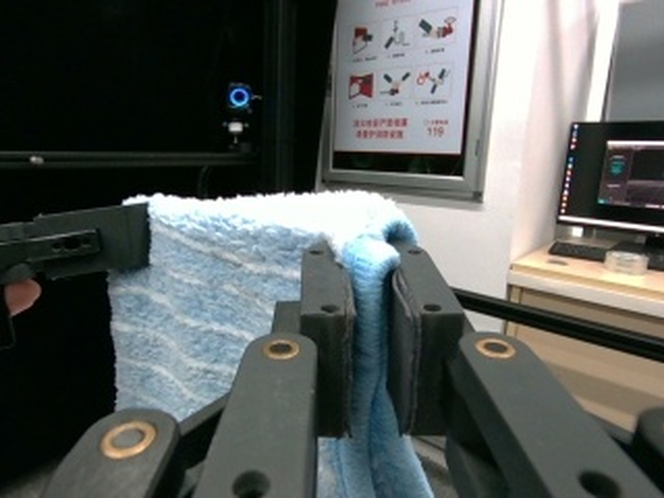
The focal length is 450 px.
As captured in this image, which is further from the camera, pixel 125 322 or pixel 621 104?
pixel 621 104

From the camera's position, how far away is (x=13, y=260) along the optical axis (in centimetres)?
15.3

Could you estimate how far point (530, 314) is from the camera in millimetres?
1018

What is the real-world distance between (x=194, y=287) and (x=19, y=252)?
0.061 metres

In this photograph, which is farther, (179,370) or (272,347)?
(179,370)

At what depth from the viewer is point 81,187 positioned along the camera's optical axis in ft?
3.841

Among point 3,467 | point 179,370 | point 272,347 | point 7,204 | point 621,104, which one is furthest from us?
point 621,104

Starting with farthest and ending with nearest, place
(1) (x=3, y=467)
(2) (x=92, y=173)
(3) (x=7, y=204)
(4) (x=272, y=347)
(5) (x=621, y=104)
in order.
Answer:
1. (5) (x=621, y=104)
2. (1) (x=3, y=467)
3. (2) (x=92, y=173)
4. (3) (x=7, y=204)
5. (4) (x=272, y=347)

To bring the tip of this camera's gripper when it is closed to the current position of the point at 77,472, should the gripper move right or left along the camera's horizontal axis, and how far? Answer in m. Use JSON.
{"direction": "left", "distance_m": 0.034}

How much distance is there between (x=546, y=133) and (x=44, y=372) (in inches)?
66.50

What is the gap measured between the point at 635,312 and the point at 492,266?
0.374 m

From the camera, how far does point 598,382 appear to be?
4.171 feet

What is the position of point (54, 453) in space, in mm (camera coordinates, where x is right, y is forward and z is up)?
(-891, 1421, -658)

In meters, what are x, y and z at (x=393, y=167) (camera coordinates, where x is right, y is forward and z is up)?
(0.204, 1.511, 0.274)

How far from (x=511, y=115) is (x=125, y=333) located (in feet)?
4.236

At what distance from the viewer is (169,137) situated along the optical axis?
1314 mm

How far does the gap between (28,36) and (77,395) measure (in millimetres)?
1055

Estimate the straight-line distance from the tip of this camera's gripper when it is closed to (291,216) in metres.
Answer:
0.025

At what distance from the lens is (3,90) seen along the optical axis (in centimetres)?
99.2

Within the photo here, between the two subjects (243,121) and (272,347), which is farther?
(243,121)

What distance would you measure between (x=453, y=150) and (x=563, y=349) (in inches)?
26.28

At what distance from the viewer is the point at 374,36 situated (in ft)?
4.807

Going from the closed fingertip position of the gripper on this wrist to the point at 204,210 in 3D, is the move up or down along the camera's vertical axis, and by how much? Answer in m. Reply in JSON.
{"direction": "up", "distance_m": 0.020}

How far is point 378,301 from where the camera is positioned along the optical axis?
3.75 inches

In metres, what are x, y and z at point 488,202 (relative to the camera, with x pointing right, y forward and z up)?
(0.461, 1.338, 0.138)

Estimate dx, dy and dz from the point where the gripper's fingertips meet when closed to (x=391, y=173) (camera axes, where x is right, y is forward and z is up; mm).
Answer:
(190, 1400, 260)

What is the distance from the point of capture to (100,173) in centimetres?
119.9
